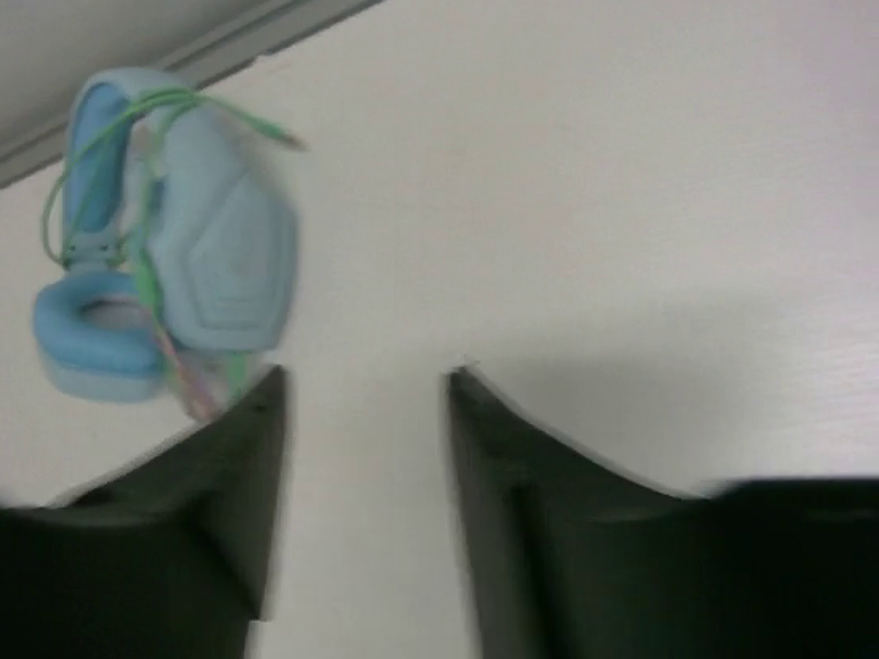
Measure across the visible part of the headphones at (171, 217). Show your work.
Real size ≈ 18.6 cm
Endpoints: (153, 393), (186, 83)
Size in pixels = √((186 - 153)² + (393 - 83)²) = 312 px
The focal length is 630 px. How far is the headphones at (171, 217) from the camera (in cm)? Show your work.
Depth = focal length × real size / size in pixels = 630 × 18.6 / 312 = 37.6 cm
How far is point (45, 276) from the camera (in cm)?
52.6
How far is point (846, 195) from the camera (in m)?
0.269
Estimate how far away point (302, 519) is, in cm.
37.8
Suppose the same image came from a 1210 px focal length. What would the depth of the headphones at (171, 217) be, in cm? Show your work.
Depth = focal length × real size / size in pixels = 1210 × 18.6 / 312 = 72.1 cm
